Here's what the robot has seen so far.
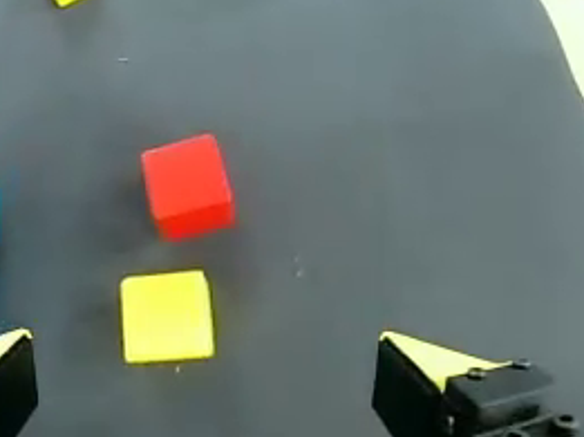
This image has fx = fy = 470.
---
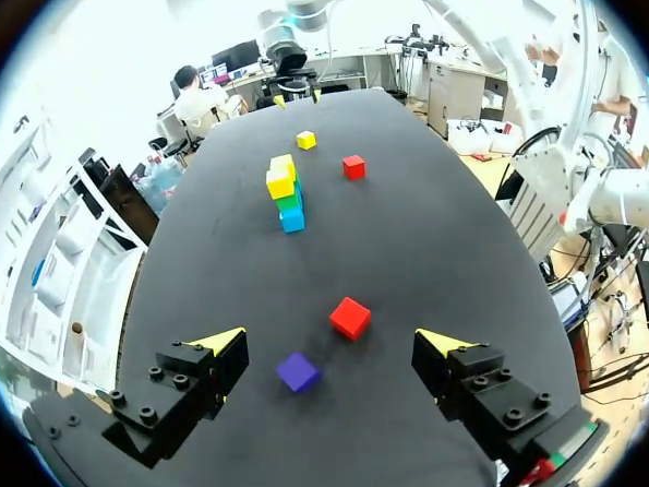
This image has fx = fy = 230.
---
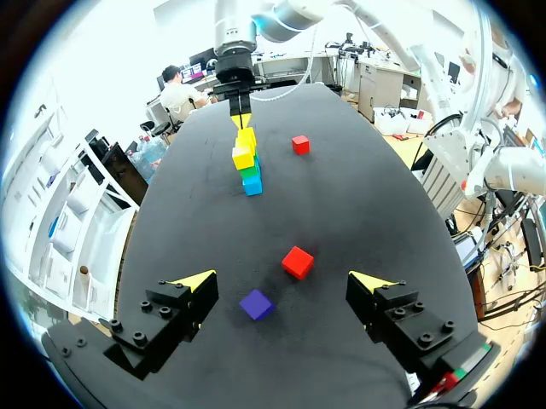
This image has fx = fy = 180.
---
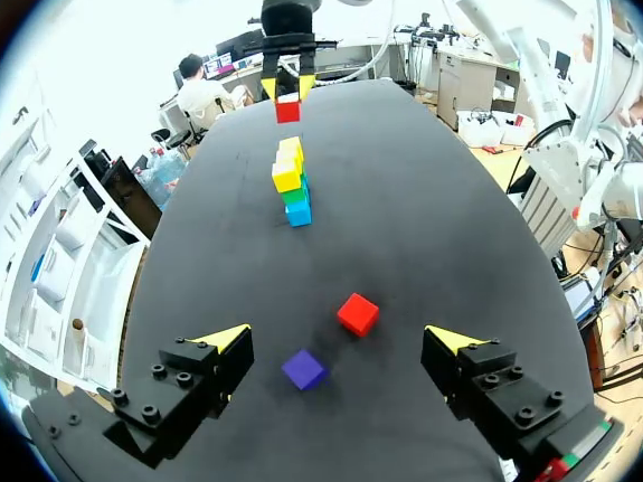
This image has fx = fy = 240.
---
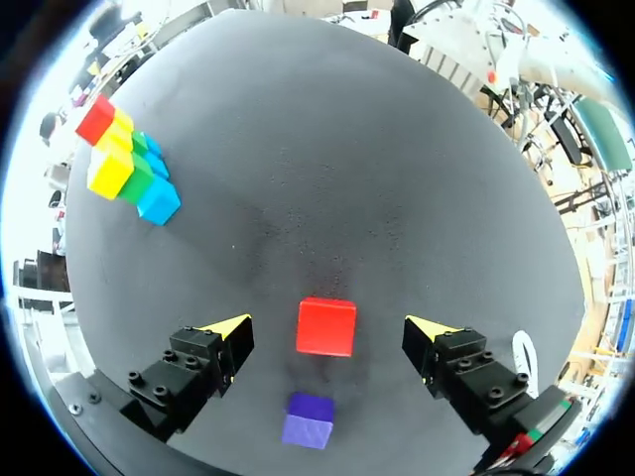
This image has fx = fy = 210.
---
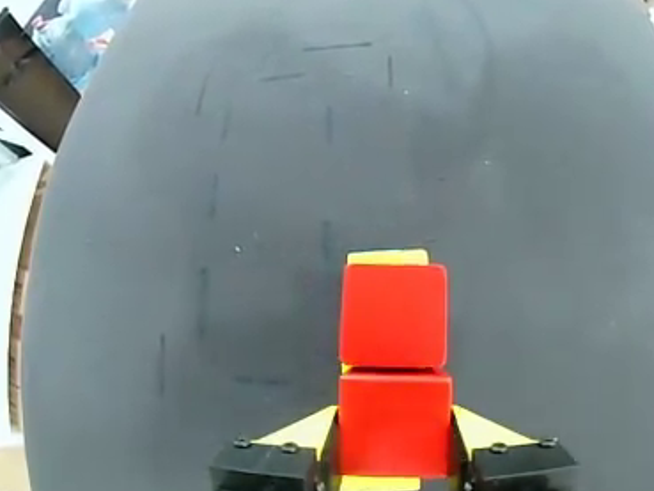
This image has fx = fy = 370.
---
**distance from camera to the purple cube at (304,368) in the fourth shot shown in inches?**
about 7.7 in

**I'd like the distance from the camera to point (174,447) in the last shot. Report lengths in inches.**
about 8.4 in

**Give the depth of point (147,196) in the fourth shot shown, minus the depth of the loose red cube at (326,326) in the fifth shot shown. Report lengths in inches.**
55.9 in

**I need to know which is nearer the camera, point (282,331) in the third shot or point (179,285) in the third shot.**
point (179,285) in the third shot

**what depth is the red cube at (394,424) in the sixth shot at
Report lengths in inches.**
about 3.6 in

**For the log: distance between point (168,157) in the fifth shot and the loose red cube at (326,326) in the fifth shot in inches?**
about 9.1 in

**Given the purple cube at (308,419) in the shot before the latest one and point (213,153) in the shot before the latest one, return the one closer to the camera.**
the purple cube at (308,419) in the shot before the latest one

